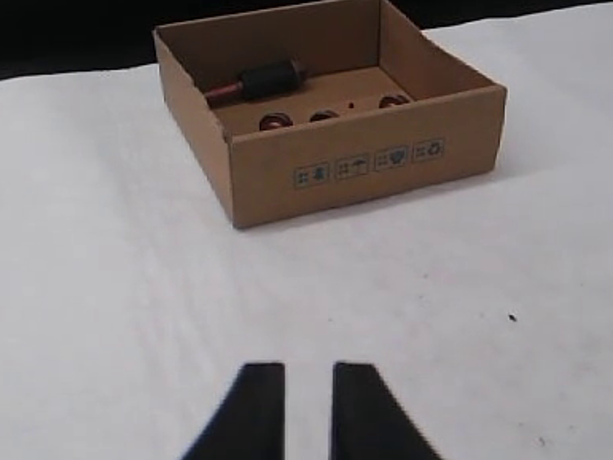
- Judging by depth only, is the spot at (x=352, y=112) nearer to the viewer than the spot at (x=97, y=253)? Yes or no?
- No.
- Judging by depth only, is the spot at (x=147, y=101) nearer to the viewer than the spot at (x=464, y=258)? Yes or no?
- No.
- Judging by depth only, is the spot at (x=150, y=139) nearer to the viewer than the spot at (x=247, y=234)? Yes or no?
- No.
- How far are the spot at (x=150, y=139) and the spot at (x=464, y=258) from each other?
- 19.9 centimeters.
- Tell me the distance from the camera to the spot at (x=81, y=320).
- 33.7 centimeters.
